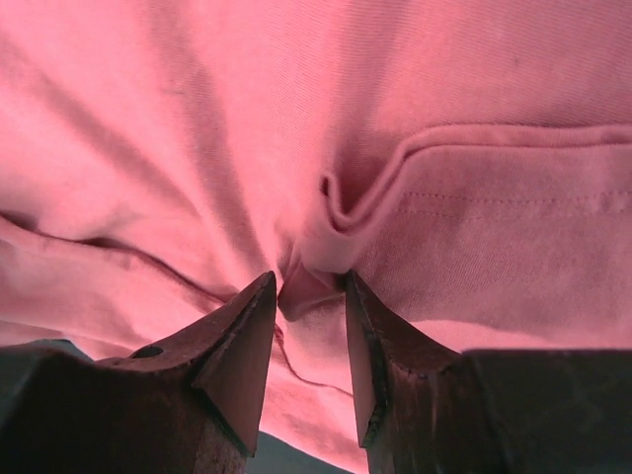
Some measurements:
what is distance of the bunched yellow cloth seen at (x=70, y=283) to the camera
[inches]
Not in frame.

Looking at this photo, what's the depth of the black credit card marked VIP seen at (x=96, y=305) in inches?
Not in this picture.

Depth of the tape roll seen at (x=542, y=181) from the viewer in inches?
Not in the image.

